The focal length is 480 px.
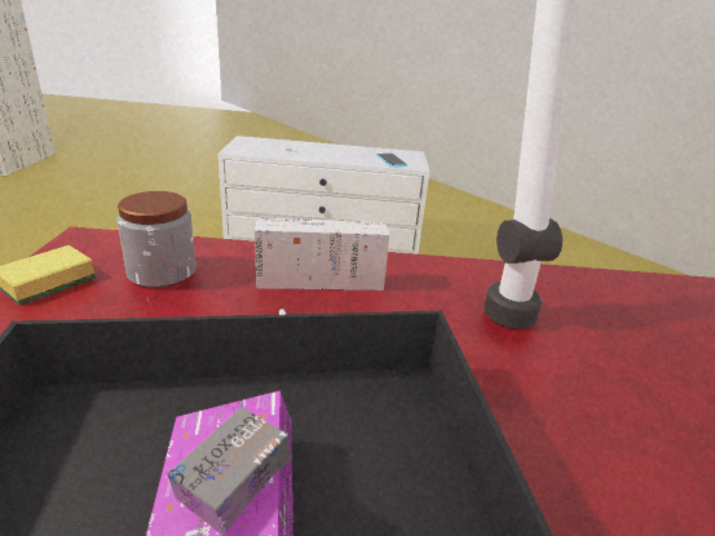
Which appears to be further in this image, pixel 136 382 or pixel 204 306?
pixel 204 306

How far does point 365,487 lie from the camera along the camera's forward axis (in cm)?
40.1

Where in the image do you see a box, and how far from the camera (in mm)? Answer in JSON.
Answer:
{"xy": [229, 469], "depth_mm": 317}

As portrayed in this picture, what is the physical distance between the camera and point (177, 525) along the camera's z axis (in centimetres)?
32.3

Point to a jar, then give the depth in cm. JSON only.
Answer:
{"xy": [157, 238], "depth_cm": 60.4}

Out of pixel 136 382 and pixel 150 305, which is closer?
pixel 136 382

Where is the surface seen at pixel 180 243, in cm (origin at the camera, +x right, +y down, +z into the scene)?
(-22.6, -3.2, 62.7)

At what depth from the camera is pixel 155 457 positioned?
41.5 centimetres

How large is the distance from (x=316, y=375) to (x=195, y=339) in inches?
4.97

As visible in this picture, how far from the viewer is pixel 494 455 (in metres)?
0.367

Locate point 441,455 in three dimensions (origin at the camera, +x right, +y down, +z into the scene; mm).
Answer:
(75, 166, 433)

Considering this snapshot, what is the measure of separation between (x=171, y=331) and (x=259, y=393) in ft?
0.339

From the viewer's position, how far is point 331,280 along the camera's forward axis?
2.160ft

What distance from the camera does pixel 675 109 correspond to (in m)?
2.175

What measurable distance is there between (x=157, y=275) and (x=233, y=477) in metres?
0.383

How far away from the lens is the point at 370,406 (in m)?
0.479

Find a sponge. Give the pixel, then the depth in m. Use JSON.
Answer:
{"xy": [43, 274], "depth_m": 0.600}

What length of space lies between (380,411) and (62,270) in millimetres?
434

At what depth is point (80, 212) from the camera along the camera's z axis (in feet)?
8.187
